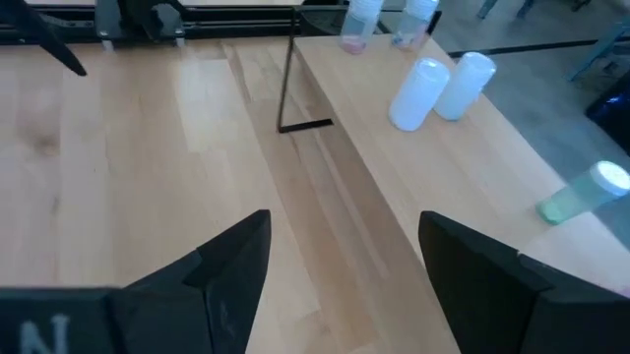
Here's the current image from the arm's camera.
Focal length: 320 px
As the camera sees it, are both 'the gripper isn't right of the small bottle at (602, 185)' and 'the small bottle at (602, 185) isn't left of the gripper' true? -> yes
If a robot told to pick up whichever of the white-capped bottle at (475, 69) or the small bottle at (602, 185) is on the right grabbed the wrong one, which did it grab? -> the white-capped bottle
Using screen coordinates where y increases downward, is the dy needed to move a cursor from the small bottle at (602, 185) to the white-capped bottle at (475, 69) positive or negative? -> negative
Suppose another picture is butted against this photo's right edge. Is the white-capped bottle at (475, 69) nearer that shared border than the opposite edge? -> yes
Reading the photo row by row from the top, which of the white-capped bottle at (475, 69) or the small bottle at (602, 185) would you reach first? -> the white-capped bottle
